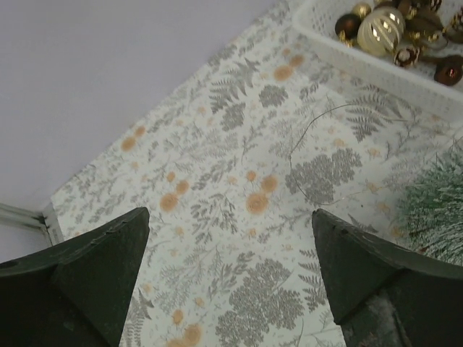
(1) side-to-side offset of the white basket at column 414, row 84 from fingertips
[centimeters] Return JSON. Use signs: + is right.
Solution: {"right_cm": 26.6}
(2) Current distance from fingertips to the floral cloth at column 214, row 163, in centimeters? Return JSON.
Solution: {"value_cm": 41.9}
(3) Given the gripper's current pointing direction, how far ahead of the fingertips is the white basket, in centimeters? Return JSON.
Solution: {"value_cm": 28.7}
